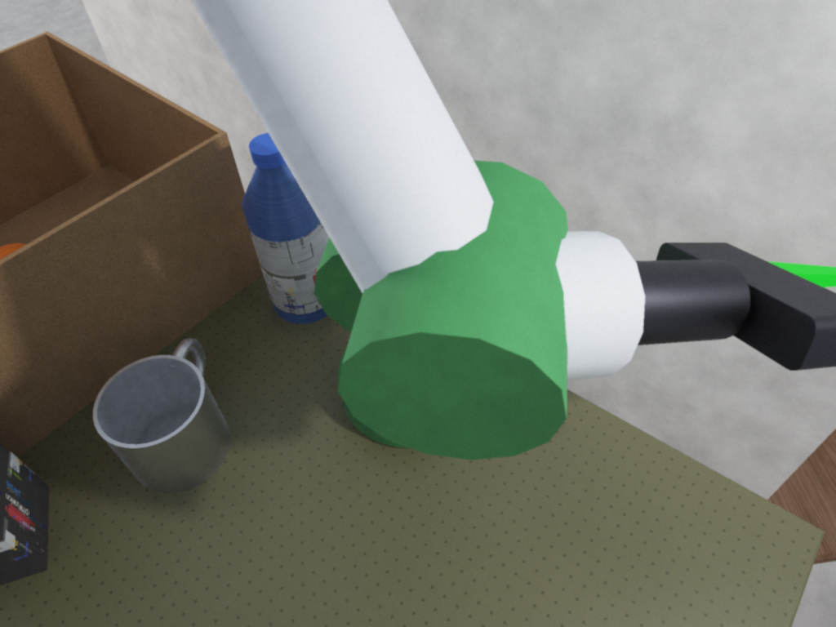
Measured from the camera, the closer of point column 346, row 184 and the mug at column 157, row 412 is point column 346, row 184.
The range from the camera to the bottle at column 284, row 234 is 0.530 meters.
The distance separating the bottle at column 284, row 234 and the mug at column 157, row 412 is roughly 0.192 meters.
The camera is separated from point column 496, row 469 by 0.517 meters.
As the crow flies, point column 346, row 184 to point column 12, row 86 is 0.612 meters.
